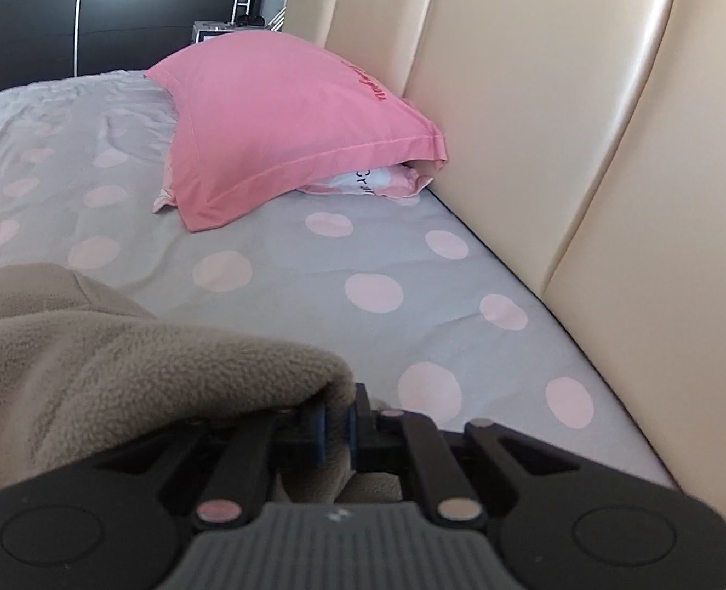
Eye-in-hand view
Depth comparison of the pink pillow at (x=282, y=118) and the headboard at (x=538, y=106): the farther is the pink pillow.
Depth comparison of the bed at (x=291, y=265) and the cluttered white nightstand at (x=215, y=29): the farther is the cluttered white nightstand.
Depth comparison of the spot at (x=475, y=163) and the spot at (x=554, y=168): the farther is the spot at (x=475, y=163).
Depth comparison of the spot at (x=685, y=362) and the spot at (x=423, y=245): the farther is the spot at (x=423, y=245).
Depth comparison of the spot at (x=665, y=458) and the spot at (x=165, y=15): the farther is the spot at (x=165, y=15).
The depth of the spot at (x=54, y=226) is 46 cm.
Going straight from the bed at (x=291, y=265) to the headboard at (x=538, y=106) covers 42 cm.
